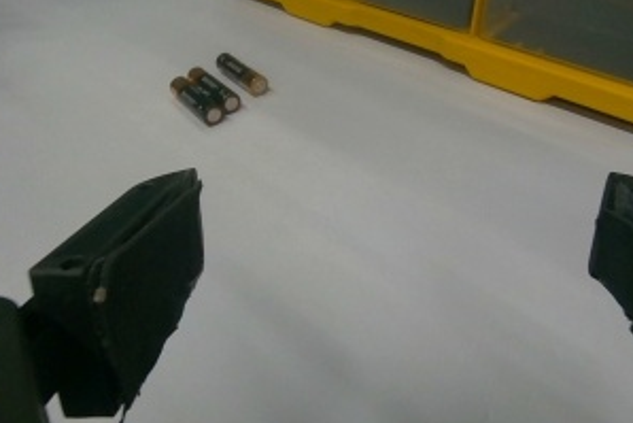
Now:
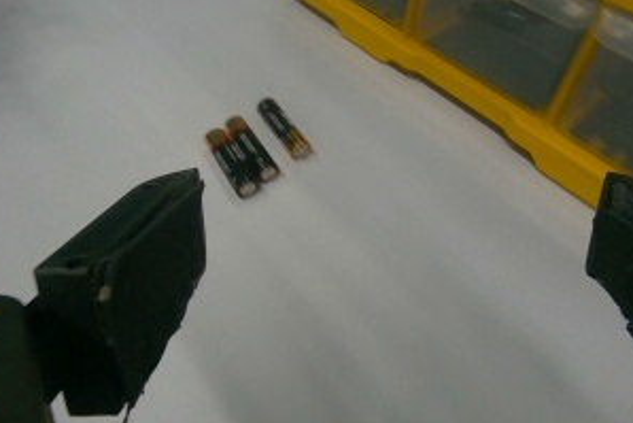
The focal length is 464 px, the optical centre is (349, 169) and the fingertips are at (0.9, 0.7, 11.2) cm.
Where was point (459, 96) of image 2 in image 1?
[396, 35]
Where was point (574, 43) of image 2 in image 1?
out of view
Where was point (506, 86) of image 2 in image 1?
[433, 14]
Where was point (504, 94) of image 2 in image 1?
[433, 22]
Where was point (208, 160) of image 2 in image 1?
[175, 105]
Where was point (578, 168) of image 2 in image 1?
[506, 63]
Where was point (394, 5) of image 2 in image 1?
out of view
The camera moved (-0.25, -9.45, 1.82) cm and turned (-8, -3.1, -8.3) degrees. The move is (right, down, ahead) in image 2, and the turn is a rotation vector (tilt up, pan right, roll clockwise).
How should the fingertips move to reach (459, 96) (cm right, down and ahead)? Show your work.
Same point in image 1: (396, 35)
Lens distortion: small
Corrected for the turn = (396, 35) rotated by (8, 3.1, 8.3) degrees = (450, -29)
Shift in y = -29 − 96 = -125 px
Pixels from centre = -29 − 169 = -198 px
Depth = (focal length × move down − pixels from centre × move ahead) / shift = (464 × (-9.45) − (-198) × 1.82) / (-125) = (-4384.8 − (-360.36)) / (-125) = -4024.44 / (-125) = 32.2 cm
Right of the camera = (x − centre x) × depth / focal length = (459 − 349) × 32.2 / 464 = 7.6 cm
Down from the camera = (y − centre y) × depth / focal length = (96 − 169) × 32.2 / 464 = -5.1 cm
From the fingertips = (right, down, depth) − fingertips = (7.6, -5.1, 32.2) − (0.9, 0.7, 11.2) = (6.7, -5.8, 21.0) cm
Is that point where the fingertips would close? no
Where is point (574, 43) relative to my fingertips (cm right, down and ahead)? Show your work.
Same point in image 1: out of view, so can't triangulate
Depth by eye ≈ 24.7 cm
Right of the camera ≈ 12.1 cm
Down from the camera ≈ -6.8 cm
From the fingertips = (right, down, depth) − fingertips = (12.1, -6.8, 24.7) − (0.9, 0.7, 11.2) = (11.2, -7.5, 13.5) cm
Is that point where the fingertips would close? no
